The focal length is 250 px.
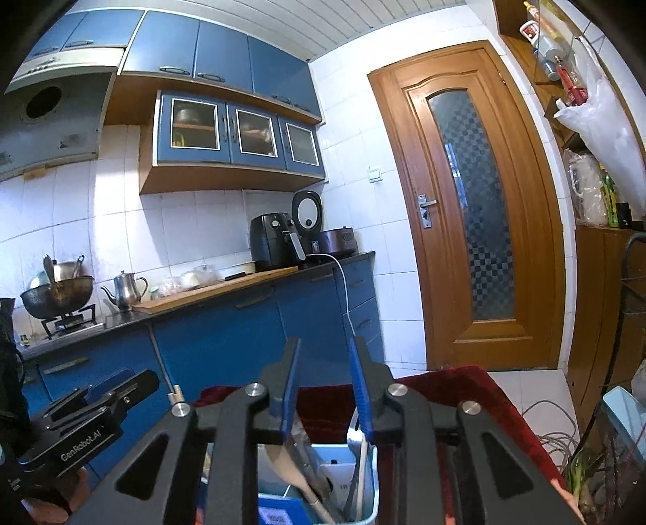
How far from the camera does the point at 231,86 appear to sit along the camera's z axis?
87.9cm

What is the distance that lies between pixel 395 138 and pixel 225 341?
52.29 inches

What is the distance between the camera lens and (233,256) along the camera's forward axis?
52.11 inches

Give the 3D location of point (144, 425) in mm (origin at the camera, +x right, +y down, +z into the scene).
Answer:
(-496, 401, 463)

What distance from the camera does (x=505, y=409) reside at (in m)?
0.238

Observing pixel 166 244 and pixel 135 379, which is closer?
pixel 135 379

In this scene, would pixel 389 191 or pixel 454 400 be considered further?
pixel 389 191

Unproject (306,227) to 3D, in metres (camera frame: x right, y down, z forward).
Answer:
(-0.107, -0.329, 1.527)

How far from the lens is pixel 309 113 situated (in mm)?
1343

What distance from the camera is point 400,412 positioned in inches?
2.74

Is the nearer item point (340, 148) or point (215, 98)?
point (215, 98)

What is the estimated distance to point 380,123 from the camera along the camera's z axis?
1.249 meters

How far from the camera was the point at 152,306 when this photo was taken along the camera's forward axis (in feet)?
1.768

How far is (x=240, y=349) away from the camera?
0.760m

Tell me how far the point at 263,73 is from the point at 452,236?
4.660ft

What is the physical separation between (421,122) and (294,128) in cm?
76.8

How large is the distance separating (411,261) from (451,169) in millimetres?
572
